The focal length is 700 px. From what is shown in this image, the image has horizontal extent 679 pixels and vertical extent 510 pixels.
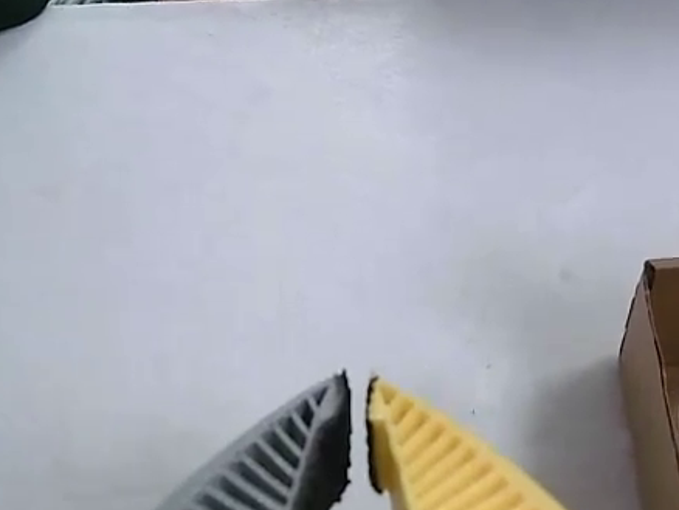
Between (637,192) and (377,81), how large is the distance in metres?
0.150

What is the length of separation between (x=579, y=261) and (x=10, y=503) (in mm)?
221

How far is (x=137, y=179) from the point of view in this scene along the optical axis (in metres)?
0.344

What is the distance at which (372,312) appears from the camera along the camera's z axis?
10.64 inches

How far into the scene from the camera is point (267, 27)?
42.7 centimetres

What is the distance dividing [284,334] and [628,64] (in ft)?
0.768

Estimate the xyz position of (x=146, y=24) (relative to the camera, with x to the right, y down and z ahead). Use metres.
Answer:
(-0.116, -0.140, 0.446)

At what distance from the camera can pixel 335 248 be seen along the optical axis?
0.296 metres

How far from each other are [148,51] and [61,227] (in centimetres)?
14.3

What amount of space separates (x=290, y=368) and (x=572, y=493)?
10.7cm

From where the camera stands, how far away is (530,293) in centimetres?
26.7

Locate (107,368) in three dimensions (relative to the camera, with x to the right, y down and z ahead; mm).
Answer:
(-86, 42, 269)

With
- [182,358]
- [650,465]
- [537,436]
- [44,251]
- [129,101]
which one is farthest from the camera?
[129,101]

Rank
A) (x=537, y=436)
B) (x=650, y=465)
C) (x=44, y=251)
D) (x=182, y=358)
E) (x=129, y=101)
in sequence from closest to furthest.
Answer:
(x=650, y=465) → (x=537, y=436) → (x=182, y=358) → (x=44, y=251) → (x=129, y=101)

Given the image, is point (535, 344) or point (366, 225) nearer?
point (535, 344)

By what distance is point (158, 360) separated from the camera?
26.8 centimetres

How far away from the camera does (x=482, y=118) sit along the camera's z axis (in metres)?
0.344

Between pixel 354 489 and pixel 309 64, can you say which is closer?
pixel 354 489

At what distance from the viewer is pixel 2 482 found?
0.794 feet

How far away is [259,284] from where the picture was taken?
0.944 feet

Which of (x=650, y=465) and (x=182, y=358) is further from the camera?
(x=182, y=358)

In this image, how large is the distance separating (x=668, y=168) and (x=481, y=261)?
0.101m

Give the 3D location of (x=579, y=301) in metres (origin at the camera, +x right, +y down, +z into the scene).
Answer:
(0.091, 0.018, 0.261)
